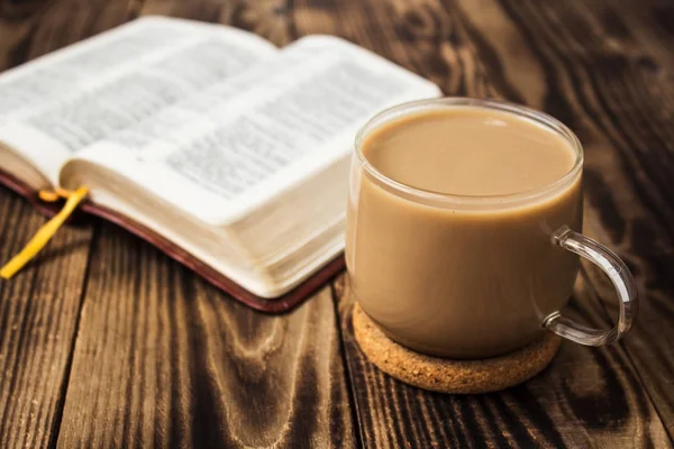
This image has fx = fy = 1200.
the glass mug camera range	45 cm
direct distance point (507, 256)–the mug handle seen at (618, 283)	4 cm
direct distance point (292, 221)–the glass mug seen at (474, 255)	12 cm
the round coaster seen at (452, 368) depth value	48 cm
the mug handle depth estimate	44 cm
